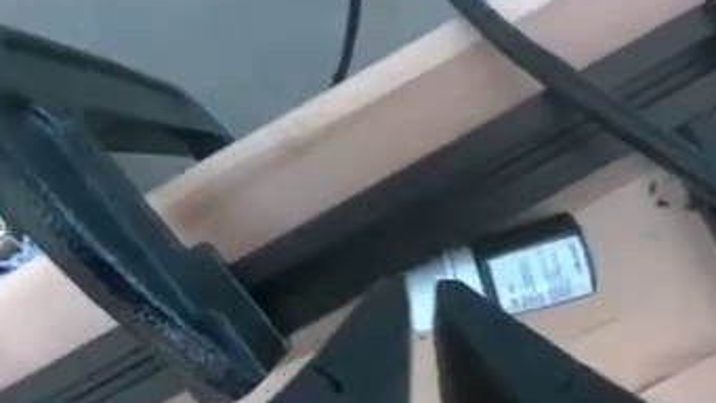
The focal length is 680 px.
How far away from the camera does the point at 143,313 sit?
0.125 m

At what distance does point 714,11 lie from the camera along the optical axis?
0.132m

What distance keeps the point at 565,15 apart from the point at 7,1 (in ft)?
3.663

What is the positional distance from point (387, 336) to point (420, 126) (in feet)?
0.281

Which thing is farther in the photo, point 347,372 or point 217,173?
point 217,173

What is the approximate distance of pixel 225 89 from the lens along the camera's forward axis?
101.4cm

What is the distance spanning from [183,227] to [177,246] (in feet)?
0.085

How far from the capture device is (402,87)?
0.160 metres

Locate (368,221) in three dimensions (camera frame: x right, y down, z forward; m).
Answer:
(0.002, 0.004, 0.142)

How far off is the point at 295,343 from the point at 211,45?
0.915 meters

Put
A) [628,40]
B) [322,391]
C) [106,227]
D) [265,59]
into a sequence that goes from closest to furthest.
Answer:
[322,391] → [106,227] → [628,40] → [265,59]

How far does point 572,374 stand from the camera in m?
0.072

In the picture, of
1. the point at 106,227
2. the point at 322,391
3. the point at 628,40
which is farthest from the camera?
the point at 628,40

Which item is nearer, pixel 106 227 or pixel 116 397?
pixel 106 227

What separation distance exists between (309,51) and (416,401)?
34.54 inches

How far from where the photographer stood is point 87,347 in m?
0.150

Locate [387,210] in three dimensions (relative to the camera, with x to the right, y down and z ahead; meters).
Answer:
(0.006, 0.002, 0.142)

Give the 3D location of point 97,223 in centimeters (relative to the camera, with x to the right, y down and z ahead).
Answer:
(-4.8, 0.4, 12.5)

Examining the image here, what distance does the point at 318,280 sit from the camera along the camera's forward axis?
0.475 feet

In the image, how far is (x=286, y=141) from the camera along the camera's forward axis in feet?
0.537

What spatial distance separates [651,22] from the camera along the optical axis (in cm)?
15.2

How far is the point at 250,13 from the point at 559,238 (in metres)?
0.930

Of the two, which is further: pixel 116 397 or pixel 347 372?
pixel 116 397
